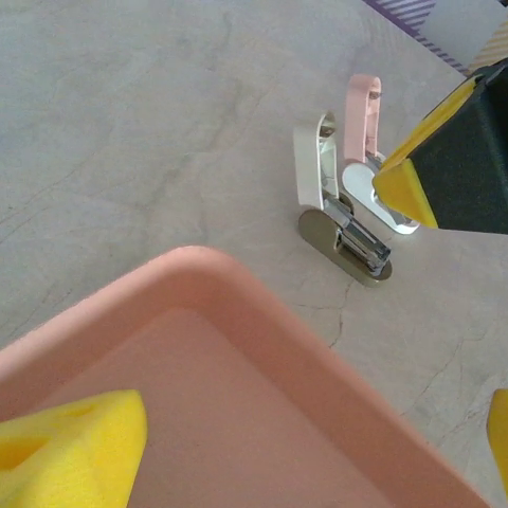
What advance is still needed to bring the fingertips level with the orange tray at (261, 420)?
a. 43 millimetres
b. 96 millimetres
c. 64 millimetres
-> c
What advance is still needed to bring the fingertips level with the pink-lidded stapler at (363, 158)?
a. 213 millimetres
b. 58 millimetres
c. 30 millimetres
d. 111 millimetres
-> a
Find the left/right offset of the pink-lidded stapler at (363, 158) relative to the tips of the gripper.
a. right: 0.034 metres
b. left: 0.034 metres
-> a
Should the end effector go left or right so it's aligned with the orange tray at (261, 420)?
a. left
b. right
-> a
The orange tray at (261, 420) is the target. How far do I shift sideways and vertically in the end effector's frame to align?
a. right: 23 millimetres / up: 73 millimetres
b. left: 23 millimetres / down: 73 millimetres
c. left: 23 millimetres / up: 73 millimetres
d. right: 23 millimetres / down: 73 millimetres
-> b
